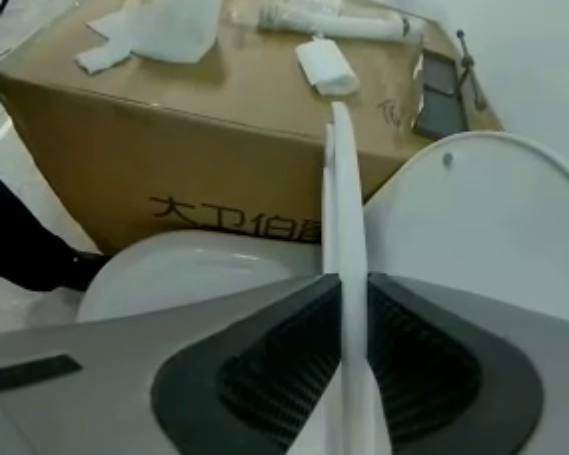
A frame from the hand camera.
- dist the lid at x=512, y=222 to the spot at x=142, y=126: 16.3 inches
- the spot at x=122, y=108 vs the lid at x=512, y=222 nearer: the lid at x=512, y=222
- the spot at x=142, y=126/the spot at x=480, y=122 closer to camera: the spot at x=142, y=126
- nearer item, the spot at x=546, y=20 vs the spot at x=520, y=204: the spot at x=520, y=204
- the spot at x=152, y=16 observed depth: 14.0 inches
- range the spot at x=122, y=108 to the spot at x=152, y=16: 5.9 inches
- the spot at x=242, y=236 distance to camera: 22.5 inches
